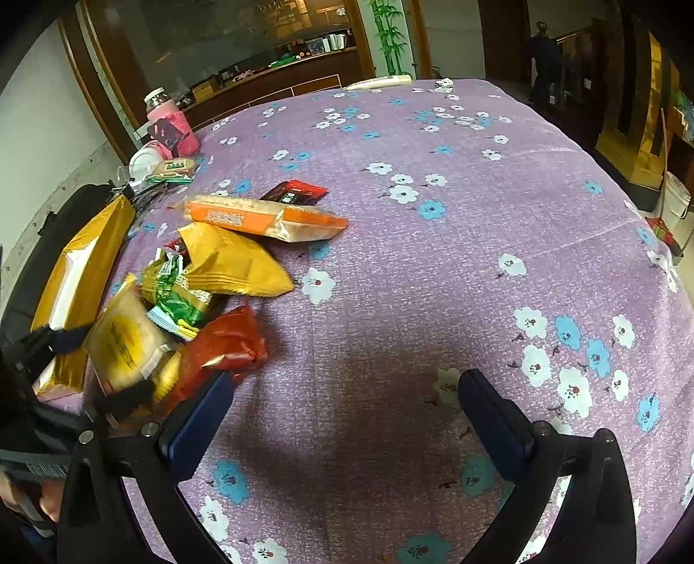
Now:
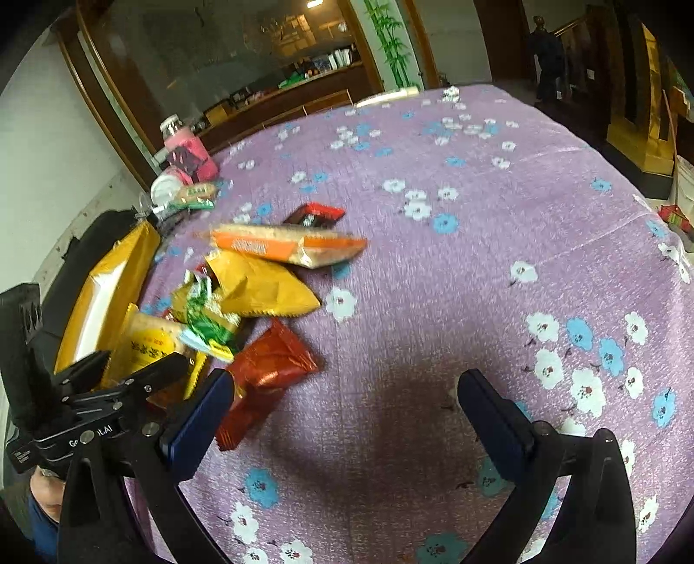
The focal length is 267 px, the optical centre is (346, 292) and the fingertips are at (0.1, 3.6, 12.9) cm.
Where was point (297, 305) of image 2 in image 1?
[270, 285]
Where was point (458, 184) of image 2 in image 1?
[447, 172]
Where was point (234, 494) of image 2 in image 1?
[202, 488]
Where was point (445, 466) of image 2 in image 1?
[428, 463]
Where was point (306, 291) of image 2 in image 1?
[280, 271]
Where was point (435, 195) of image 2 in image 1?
[422, 180]
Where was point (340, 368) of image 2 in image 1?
[315, 355]
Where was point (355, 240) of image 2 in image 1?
[337, 219]
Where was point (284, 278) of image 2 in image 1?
[258, 255]
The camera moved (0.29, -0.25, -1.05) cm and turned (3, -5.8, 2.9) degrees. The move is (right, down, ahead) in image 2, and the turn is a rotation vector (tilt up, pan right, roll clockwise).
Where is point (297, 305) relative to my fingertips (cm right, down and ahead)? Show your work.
In image 1: (270, 285)
Lens distortion: small
Without the rotation = (270, 285) rotated by (-3, 5.8, -2.9) degrees = (299, 302)
Parallax in y = 302 − 305 = -3 px, too small to triangulate
Estimated depth ≈ 16.6 cm
Right of the camera = (x − centre x) × depth ÷ focal length = (297 − 346) × 16.6 ÷ 267 = -3.0 cm
Down from the camera = (y − centre y) × depth ÷ focal length = (305 − 292) × 16.6 ÷ 267 = 0.8 cm
From the fingertips = (right, down, depth) − fingertips = (-3.0, 0.8, 16.6) − (0.1, 3.6, 12.9) = (-3.1, -2.8, 3.7) cm
Would the fingertips close on that exact spot? no
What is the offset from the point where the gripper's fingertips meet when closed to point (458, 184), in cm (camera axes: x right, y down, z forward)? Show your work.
In image 1: (447, 172)
Lens distortion: too large to triangulate
Estimated depth ≈ 21.6 cm
Right of the camera ≈ 10.4 cm
Down from the camera ≈ -10.0 cm
From the fingertips = (right, down, depth) − fingertips = (10.4, -10.0, 21.6) − (0.1, 3.6, 12.9) = (10.3, -13.6, 8.7) cm
Would the fingertips close on that exact spot? no
